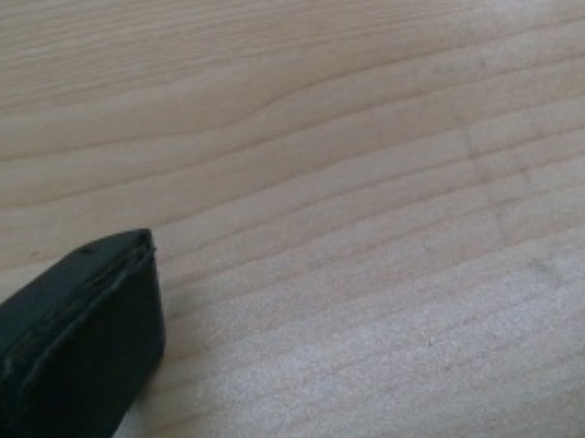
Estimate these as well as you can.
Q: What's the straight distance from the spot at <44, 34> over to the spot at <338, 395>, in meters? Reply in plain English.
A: The vector from the spot at <44, 34> to the spot at <338, 395> has a length of 0.121 meters.
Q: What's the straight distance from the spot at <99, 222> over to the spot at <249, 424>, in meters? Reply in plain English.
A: The vector from the spot at <99, 222> to the spot at <249, 424> has a length of 0.055 meters.
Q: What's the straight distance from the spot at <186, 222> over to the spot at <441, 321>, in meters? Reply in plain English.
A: The vector from the spot at <186, 222> to the spot at <441, 321> has a length of 0.058 meters.
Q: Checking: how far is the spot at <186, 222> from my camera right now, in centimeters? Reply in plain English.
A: The range from the camera to the spot at <186, 222> is 11.8 centimeters.
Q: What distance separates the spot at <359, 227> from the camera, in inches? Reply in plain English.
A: In this image, the depth of the spot at <359, 227> is roughly 4.4 inches.
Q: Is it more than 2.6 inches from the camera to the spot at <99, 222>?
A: yes
